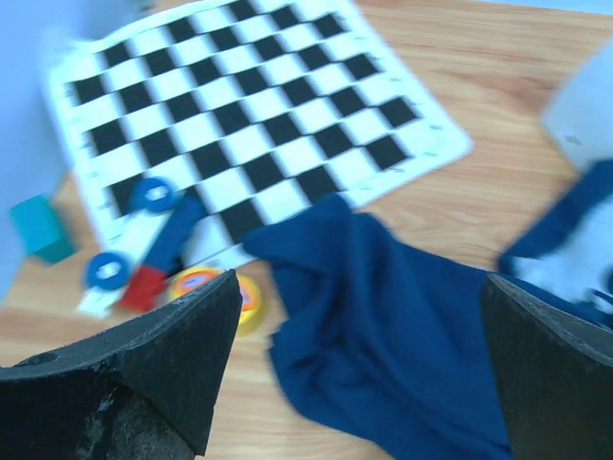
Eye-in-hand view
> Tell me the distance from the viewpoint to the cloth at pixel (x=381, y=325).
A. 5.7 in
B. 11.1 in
B. 11.1 in
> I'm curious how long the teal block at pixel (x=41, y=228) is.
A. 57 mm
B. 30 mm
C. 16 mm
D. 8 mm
A. 57 mm
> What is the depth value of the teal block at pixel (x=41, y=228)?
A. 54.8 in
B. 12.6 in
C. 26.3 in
B. 12.6 in
